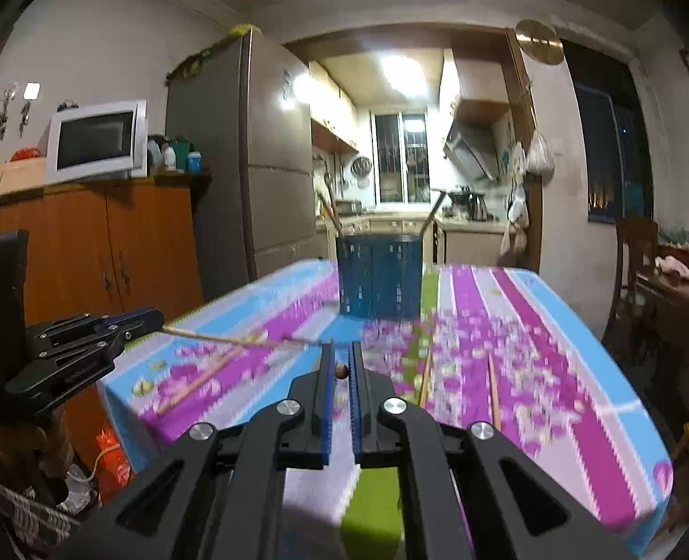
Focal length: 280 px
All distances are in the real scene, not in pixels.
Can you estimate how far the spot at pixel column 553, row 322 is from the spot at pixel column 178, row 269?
~1200mm
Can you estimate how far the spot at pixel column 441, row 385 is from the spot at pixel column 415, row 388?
~31mm
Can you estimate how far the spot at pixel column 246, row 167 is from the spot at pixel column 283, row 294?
~646mm
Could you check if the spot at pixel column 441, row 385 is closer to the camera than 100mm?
No
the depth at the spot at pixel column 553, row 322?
~398mm
